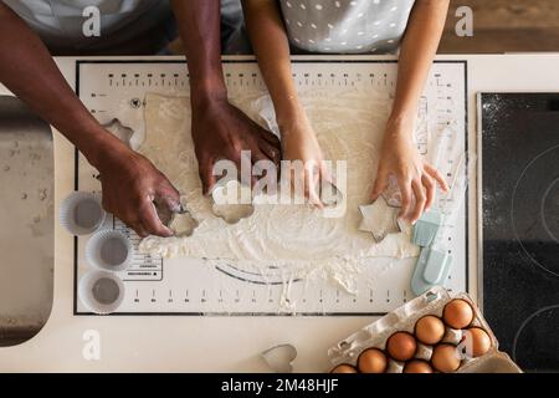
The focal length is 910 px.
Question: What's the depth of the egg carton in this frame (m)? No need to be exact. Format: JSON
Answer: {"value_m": 1.3}

